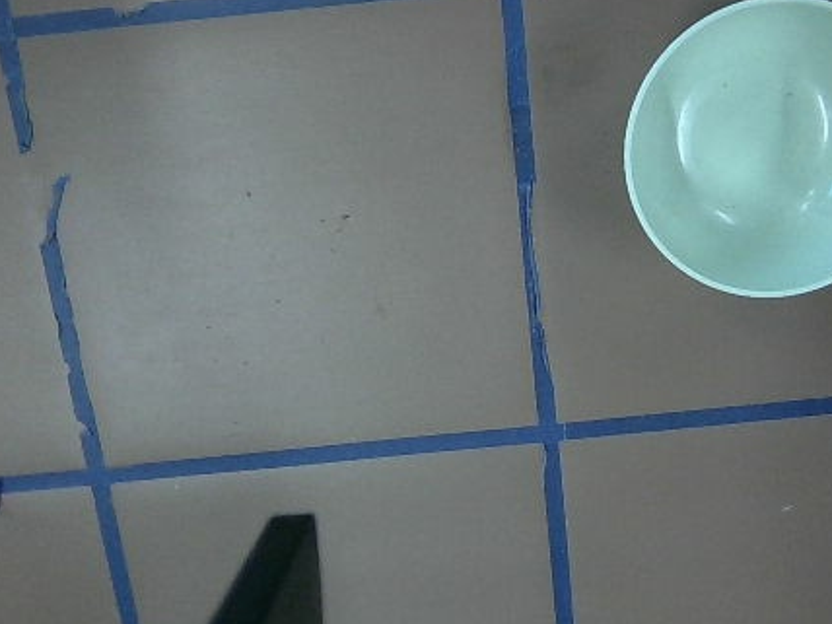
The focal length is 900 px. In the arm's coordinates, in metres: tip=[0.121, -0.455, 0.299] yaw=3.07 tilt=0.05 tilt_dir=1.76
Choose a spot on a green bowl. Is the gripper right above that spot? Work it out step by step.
Green bowl: pixel (778, 127)
Where the gripper would land: (538, 224)
Offset right in the picture: about 0.121 m
Offset up in the picture: about 0.047 m
Picture right, in the arm's axes = (cos(yaw), sin(yaw)) = (cos(3.07), sin(3.07)) = (-0.997, 0.072)
Picture up, in the arm's axes = (-sin(yaw), cos(yaw)) = (-0.072, -0.997)
Move = offset right * picture right + offset up * picture up = 0.121 * (-0.997, 0.072) + 0.047 * (-0.072, -0.997) = (-0.124, -0.038) m
Target = tip + move = (0.121, -0.455) + (-0.124, -0.038) = (-0.003, -0.493) m
Length of the move = sqrt((-0.124)^2 + (-0.038)^2) = 0.130 m
Lined up (within 0.02 m)? 0.130 >= 0.02, so no
